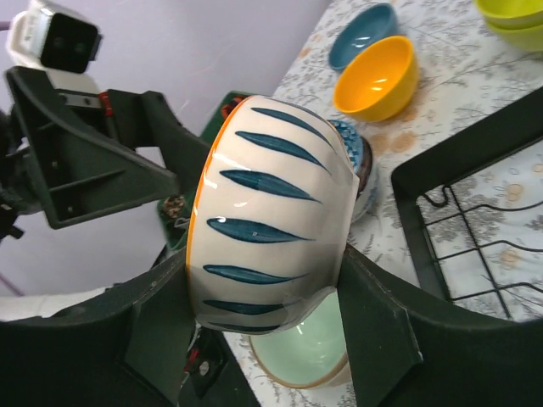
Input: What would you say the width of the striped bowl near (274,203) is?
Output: approximately 5.9 cm
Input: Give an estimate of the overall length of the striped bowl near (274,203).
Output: approximately 9.0 cm
